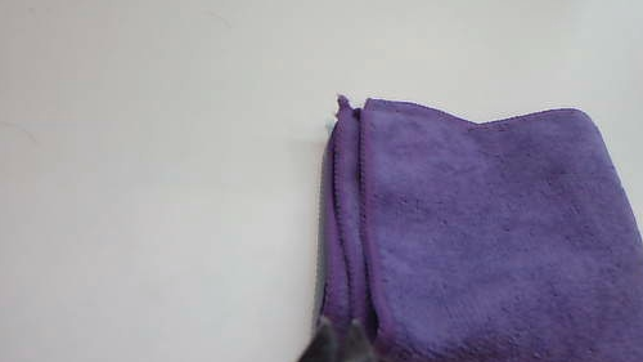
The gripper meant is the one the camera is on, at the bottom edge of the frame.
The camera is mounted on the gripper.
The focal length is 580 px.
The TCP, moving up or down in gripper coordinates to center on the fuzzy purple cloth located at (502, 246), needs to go 90 millimeters down.
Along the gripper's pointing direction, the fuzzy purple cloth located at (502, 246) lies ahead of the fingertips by 124 millimeters.
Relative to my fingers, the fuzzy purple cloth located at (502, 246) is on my right.
